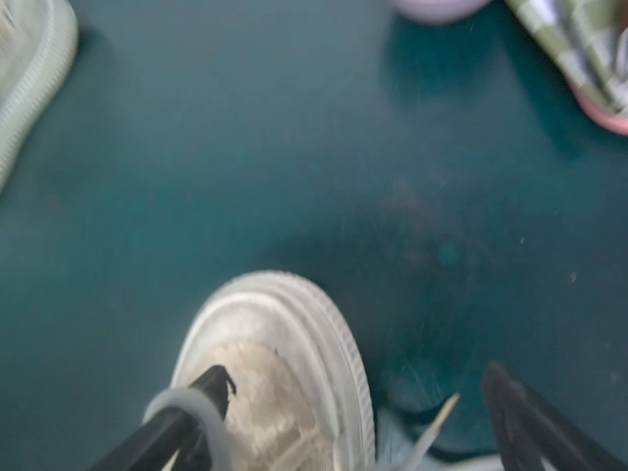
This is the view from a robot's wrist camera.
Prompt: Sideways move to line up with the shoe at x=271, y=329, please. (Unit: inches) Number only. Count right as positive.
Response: -1.6

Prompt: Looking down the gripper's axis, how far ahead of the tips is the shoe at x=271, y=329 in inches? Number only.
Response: 1.2

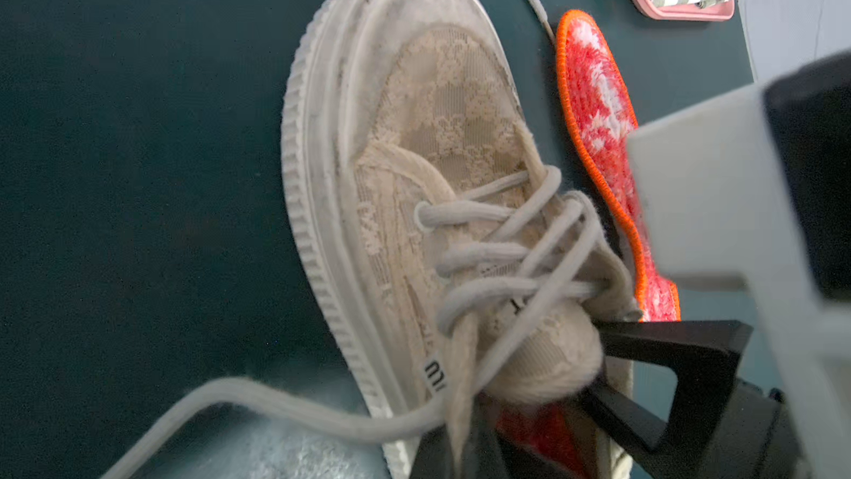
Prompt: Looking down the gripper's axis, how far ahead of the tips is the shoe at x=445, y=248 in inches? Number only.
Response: 1.4

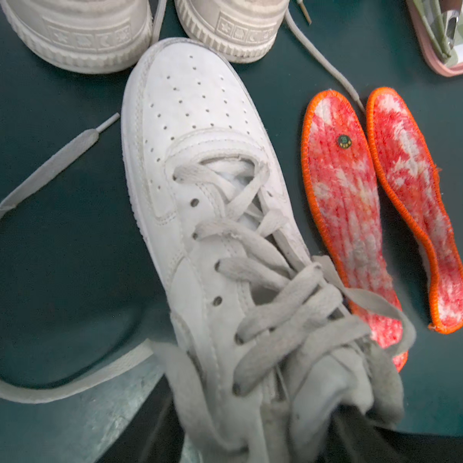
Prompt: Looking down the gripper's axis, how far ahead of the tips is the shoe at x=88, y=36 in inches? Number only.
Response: 3.9

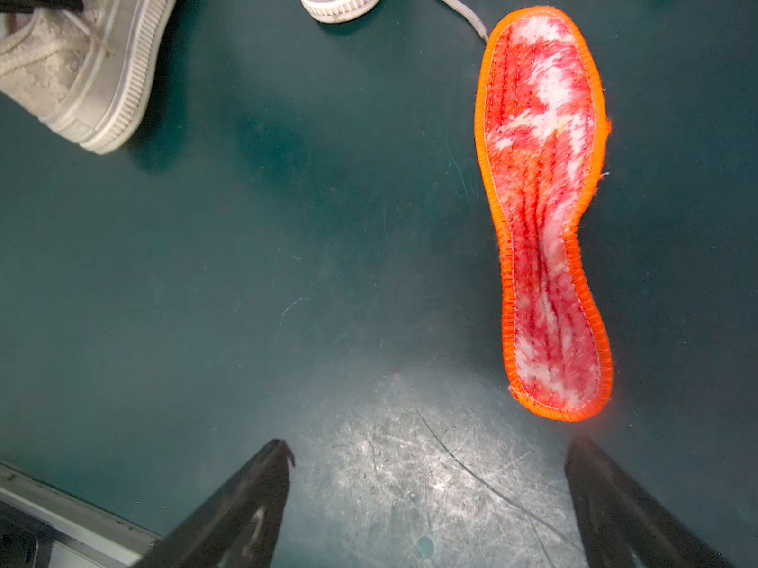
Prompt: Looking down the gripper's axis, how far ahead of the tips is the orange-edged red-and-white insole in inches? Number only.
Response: 6.0

